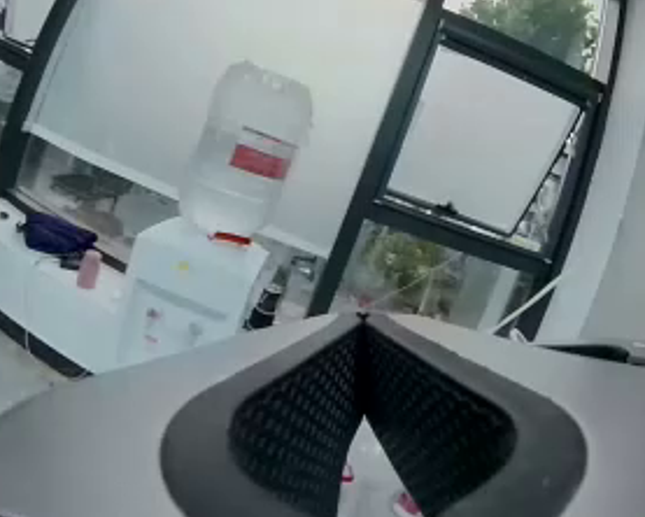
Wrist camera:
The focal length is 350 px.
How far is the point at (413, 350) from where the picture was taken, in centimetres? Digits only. 9
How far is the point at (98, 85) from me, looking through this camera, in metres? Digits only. 1.37
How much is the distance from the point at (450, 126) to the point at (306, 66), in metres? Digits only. 0.69
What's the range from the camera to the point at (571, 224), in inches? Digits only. 52
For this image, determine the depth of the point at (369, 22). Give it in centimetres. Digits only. 123
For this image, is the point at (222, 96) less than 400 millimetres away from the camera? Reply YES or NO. NO
